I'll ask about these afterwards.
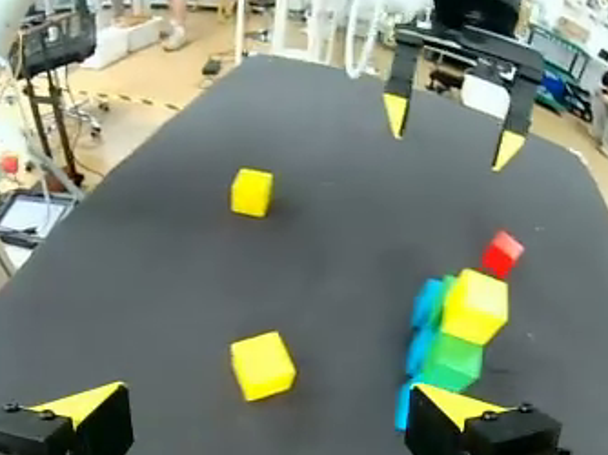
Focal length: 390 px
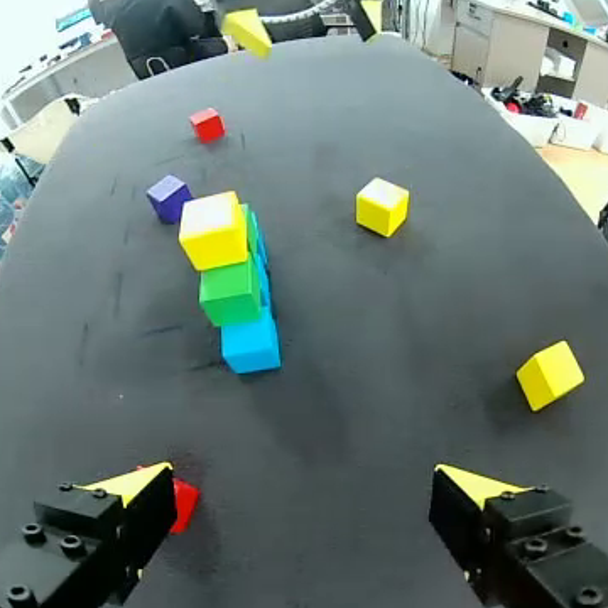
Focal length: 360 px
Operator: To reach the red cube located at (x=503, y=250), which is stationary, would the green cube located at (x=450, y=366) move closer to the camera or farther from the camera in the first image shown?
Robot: farther
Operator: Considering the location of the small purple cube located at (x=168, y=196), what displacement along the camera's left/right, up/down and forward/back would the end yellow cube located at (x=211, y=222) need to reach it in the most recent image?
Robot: left: 7.1 cm / up: 6.6 cm / forward: 10.7 cm
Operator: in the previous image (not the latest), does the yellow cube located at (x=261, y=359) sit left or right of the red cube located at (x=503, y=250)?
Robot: left
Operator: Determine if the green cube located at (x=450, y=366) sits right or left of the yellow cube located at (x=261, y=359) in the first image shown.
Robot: right
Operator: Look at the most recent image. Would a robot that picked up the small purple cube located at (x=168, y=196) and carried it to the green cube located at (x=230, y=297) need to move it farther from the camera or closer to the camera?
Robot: closer
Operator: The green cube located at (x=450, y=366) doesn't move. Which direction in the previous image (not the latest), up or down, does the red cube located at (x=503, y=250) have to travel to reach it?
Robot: down
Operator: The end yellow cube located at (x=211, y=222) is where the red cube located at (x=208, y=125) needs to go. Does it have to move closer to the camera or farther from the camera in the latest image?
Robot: closer
